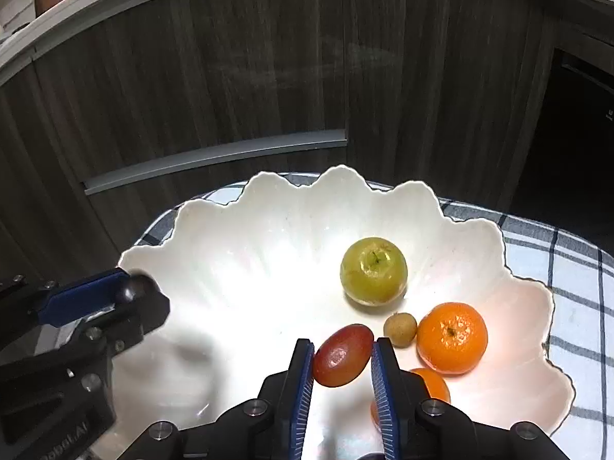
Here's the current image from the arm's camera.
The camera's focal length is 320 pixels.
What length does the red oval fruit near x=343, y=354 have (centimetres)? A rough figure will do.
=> Around 3 cm long.
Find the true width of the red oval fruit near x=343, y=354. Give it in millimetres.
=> About 19 mm, judging by the image.
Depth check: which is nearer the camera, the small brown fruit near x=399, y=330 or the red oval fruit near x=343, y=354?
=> It's the red oval fruit.
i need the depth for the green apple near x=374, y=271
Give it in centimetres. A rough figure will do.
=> Roughly 21 cm from the viewpoint.
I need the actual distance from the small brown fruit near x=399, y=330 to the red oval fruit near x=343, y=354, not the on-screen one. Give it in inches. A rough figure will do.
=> I'd say 4 in.
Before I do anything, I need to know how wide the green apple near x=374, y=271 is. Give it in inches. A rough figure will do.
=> Roughly 2 in.
